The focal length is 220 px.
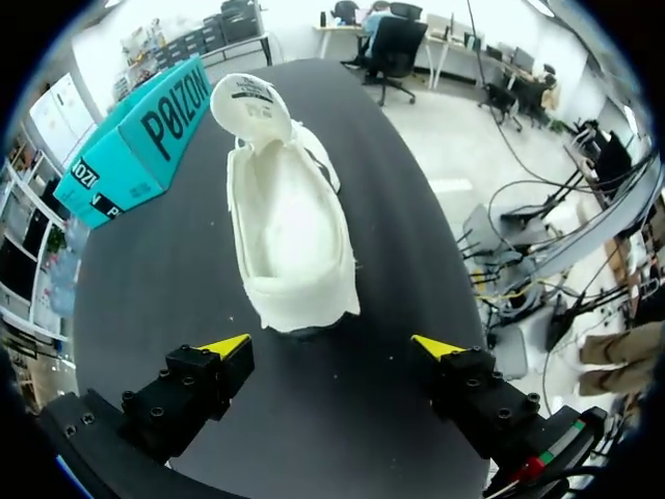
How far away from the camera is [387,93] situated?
1.822 m

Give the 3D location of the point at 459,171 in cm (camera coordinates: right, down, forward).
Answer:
(93.4, -61.9, 133.7)

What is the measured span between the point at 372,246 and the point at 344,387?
14.5 centimetres

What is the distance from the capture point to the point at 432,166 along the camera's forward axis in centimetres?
134.0

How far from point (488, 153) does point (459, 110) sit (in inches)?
30.37

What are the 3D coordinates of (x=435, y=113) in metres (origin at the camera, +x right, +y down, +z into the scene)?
(1.031, -1.414, 1.686)

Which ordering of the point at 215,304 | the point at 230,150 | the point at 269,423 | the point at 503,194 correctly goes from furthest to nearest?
the point at 503,194
the point at 230,150
the point at 215,304
the point at 269,423

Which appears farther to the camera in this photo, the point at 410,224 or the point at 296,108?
the point at 296,108

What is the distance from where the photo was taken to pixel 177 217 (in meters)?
0.257

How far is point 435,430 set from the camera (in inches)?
5.87

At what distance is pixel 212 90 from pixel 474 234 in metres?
1.125

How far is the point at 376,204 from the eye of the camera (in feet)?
0.836

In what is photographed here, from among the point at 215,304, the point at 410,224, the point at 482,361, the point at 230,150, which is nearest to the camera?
the point at 482,361

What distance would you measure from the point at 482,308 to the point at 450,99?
253.0 cm

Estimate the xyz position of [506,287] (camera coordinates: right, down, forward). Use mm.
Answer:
(795, 148, 766)

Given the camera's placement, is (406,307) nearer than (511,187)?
Yes

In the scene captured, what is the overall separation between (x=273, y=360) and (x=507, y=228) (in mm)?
990

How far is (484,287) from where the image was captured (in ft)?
2.663

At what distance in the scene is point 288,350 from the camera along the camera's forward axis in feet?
0.621

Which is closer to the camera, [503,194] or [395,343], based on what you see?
[395,343]

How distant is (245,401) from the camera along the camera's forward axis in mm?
167

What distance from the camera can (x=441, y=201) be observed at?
1.209 m

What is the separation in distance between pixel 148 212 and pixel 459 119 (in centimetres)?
255.0
